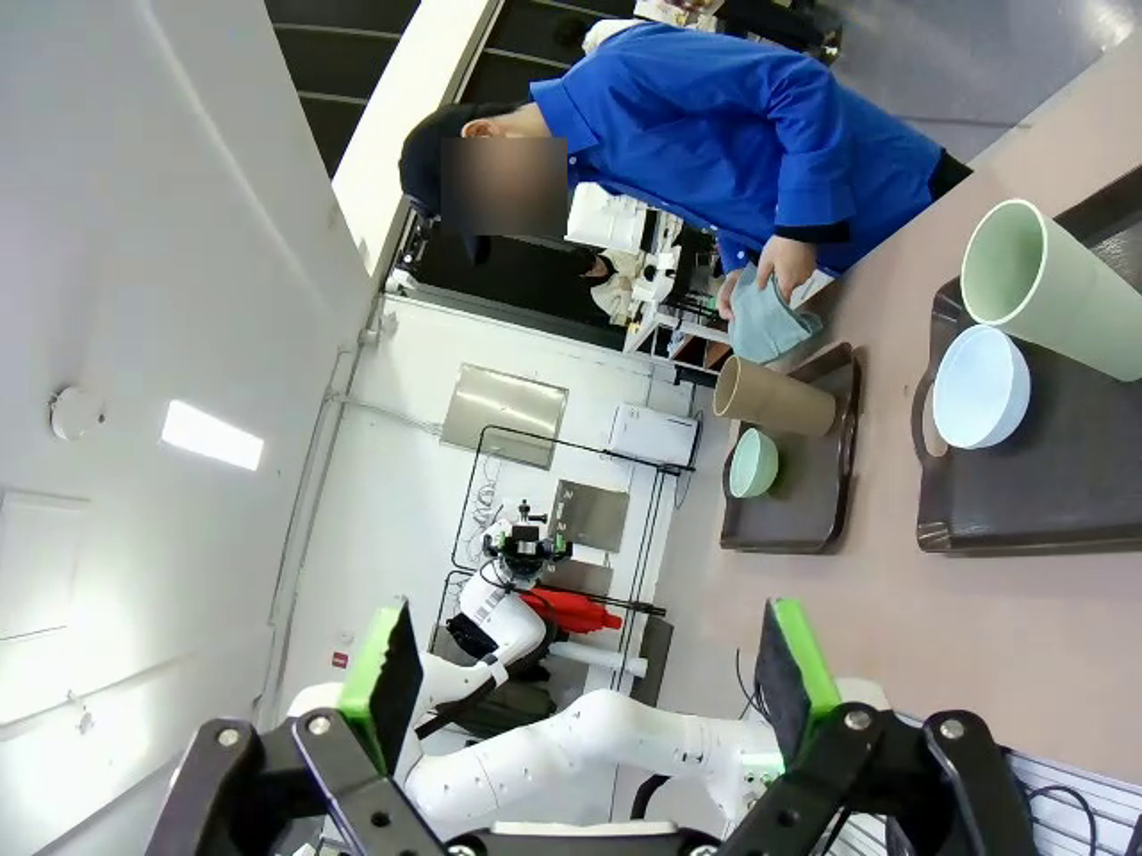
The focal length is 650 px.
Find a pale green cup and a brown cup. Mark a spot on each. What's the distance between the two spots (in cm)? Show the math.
Pale green cup: pixel (1076, 311), depth ≈ 30.6 cm
Brown cup: pixel (755, 393), depth ≈ 82.4 cm
Gap in the image plane ≈ 7.4 cm
Depth gap = 82.4 - 30.6 = 51.8 cm
Straight-line distance = sqrt(gap in the image plane^2 + depth gap^2) = sqrt(7.4^2 + 51.8^2) = 52.3 cm
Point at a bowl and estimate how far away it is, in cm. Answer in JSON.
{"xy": [982, 393], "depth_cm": 48.4}
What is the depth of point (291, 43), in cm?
367.5
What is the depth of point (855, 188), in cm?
83.2
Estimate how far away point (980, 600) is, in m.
0.489
